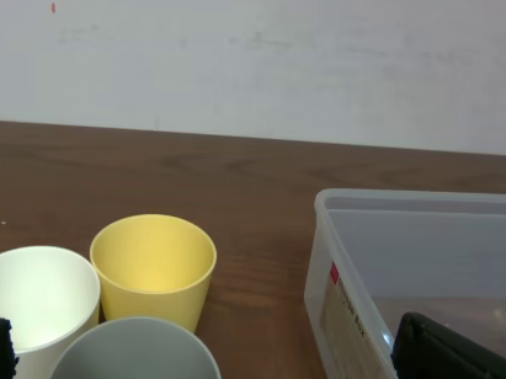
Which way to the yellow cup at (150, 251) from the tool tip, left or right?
left

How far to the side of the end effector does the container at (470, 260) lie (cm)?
right by 23.5cm

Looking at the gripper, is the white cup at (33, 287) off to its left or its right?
left

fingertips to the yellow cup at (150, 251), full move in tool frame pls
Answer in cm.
left by 3.3cm, down by 9.1cm, forward by 16.9cm

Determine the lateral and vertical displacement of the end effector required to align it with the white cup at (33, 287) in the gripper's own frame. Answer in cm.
left by 10.1cm, down by 8.9cm

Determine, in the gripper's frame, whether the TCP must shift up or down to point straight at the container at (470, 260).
down

